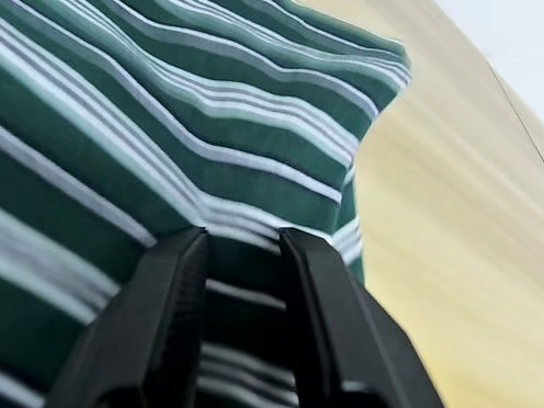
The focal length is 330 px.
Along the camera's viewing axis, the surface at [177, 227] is 9.0 centimetres out.
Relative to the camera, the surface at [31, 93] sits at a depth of 7.9 centimetres.
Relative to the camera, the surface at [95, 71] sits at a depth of 9.3 centimetres.
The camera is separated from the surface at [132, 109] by 9.5 centimetres.
